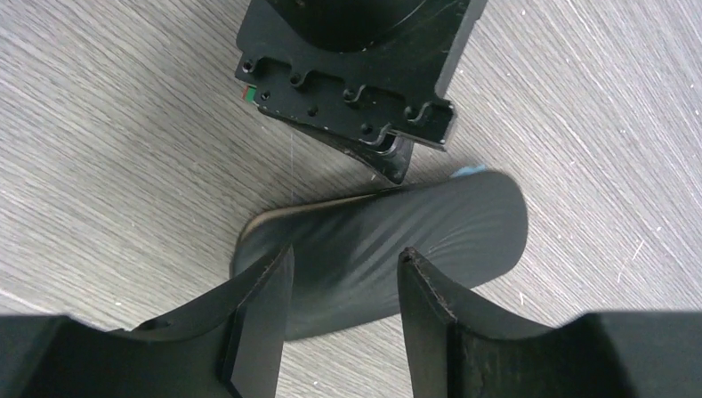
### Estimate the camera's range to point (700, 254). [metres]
0.326 metres

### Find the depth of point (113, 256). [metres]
0.176 metres

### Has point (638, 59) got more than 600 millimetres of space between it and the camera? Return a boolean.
false

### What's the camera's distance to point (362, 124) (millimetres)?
117 millimetres

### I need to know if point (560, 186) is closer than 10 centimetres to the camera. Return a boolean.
false

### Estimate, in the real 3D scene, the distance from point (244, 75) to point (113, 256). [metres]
0.110 metres

